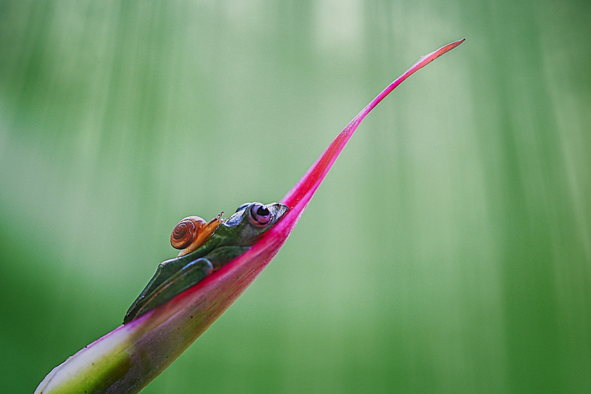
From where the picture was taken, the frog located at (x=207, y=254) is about 115 mm away.
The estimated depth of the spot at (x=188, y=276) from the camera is 108 mm.
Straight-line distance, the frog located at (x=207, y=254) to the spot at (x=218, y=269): 7 mm.
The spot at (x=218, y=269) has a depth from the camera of 110 mm.
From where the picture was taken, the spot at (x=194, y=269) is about 109 mm away.
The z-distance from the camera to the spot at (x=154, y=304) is 107 mm.
